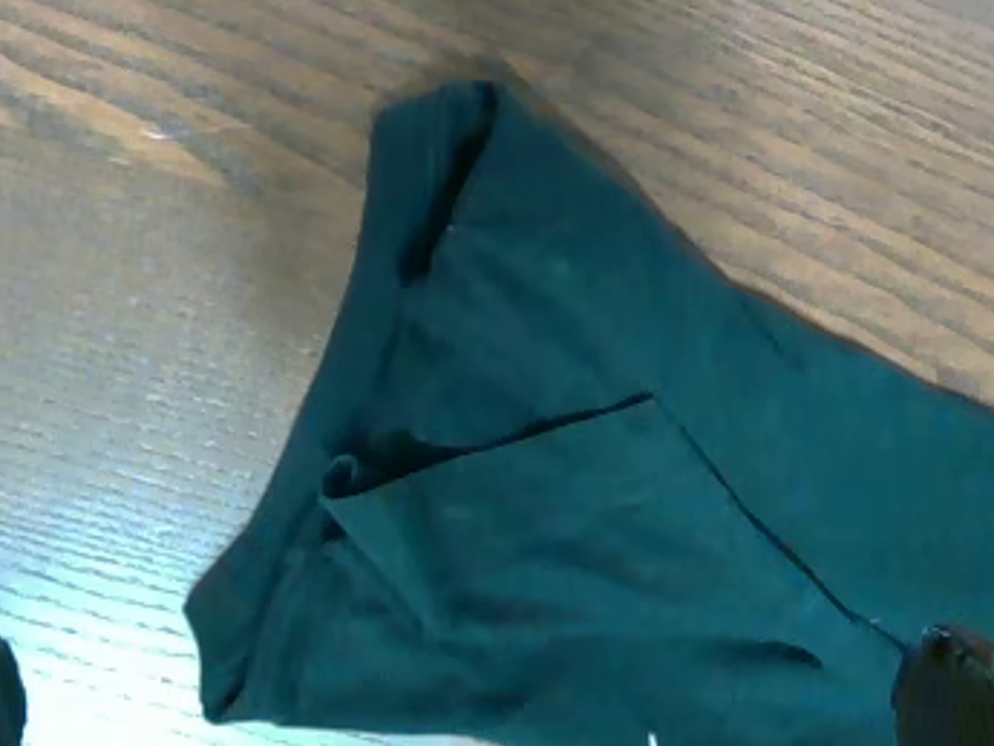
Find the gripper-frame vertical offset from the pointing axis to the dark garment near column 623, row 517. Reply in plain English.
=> The gripper's vertical error to the dark garment near column 623, row 517, expressed in its own frame, is 10.4 cm down.
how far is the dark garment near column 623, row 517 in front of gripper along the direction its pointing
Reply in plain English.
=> The approach-axis offset between the TCP and the dark garment near column 623, row 517 is 16.8 cm.
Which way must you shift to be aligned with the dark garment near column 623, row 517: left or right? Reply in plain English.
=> In the photo, the dark garment near column 623, row 517 is found to the right of the gripper.
